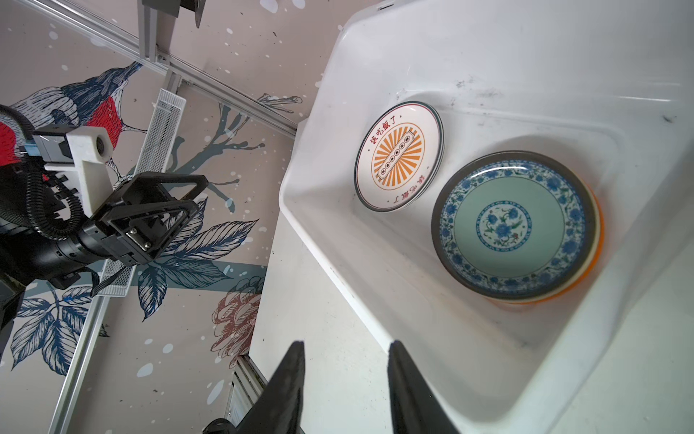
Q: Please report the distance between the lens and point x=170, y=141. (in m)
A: About 0.625 m from the camera.
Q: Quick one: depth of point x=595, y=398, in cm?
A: It's roughly 20.6 cm from the lens.
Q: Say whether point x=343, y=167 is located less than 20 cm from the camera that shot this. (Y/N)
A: N.
